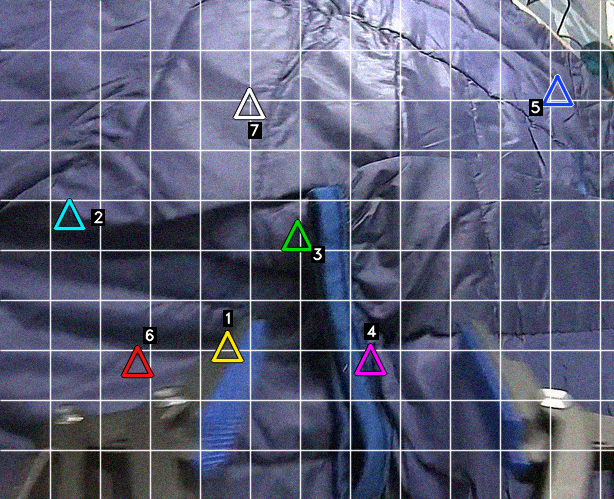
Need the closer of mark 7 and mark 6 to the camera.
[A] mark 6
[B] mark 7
A
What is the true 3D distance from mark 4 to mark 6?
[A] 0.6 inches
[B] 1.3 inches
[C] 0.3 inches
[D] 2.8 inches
D
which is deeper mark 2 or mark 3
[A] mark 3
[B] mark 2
A
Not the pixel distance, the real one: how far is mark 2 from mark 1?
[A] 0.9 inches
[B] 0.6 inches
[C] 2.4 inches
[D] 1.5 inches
C
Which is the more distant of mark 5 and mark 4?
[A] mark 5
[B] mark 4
A
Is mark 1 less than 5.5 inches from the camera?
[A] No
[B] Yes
B
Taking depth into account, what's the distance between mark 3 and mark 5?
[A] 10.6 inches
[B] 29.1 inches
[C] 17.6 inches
A
